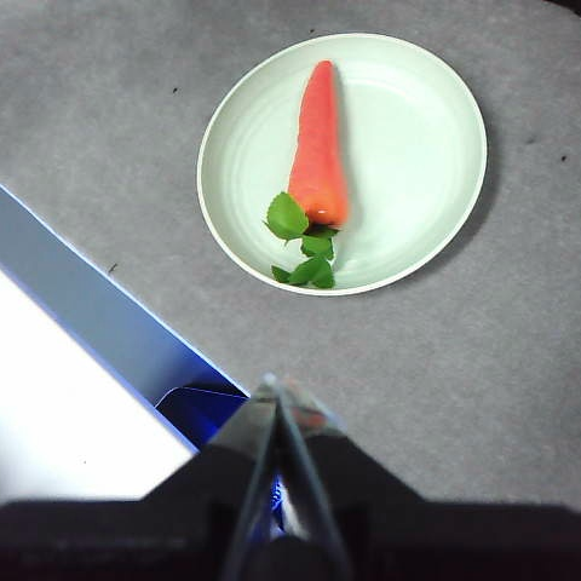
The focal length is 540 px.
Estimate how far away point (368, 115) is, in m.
0.405
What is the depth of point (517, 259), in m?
0.355
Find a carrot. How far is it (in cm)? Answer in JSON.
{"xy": [317, 138], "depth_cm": 37.3}
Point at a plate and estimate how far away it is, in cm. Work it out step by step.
Location: (403, 134)
Opposite edges: (220, 245), (464, 82)
Size in the image = √((464 - 220)² + (245 - 82)²) = 293 px
True size ≈ 19.8 cm
Distance = focal length × true size / size in the image = 540 × 19.8 / 293 = 36.5 cm
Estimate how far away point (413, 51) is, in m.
0.384
